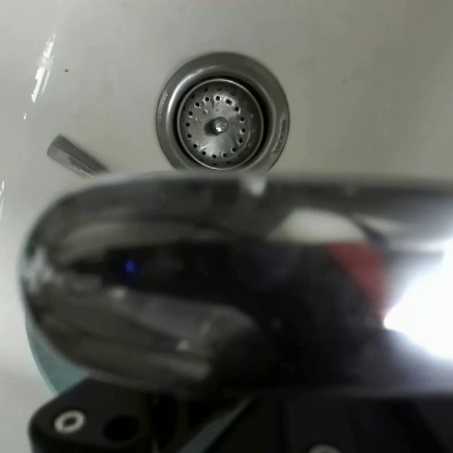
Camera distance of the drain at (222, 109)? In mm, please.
roughly 404 millimeters
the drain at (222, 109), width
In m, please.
roughly 0.113 meters
